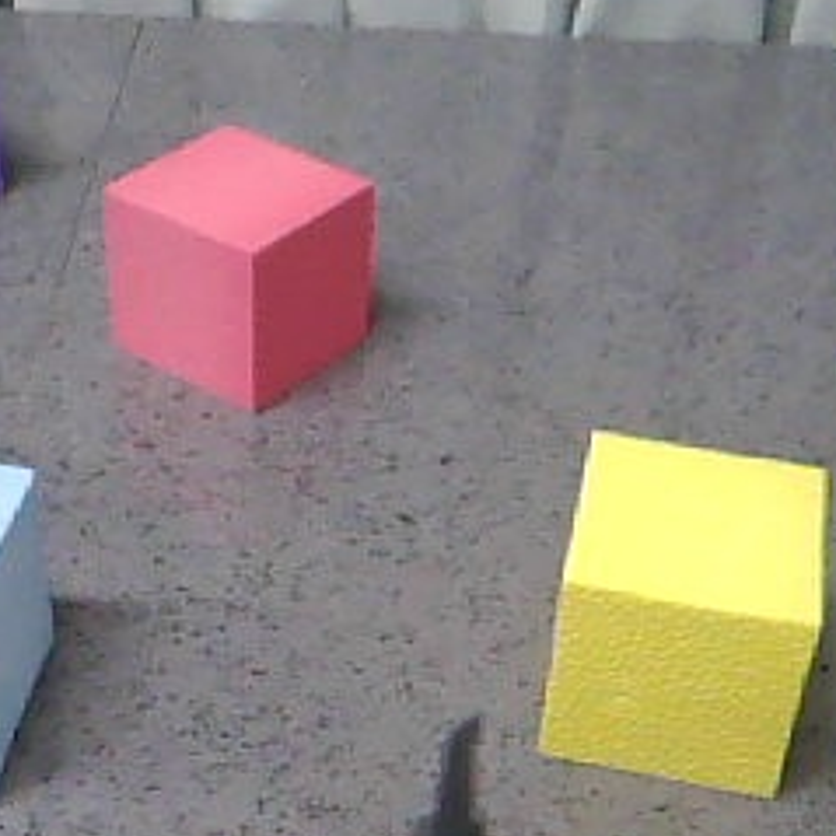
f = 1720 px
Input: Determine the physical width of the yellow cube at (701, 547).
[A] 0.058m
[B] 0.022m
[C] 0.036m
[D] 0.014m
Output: A
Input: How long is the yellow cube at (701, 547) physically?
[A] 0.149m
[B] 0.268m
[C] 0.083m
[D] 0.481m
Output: C
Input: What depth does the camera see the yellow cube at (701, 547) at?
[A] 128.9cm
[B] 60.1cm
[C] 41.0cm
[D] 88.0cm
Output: C
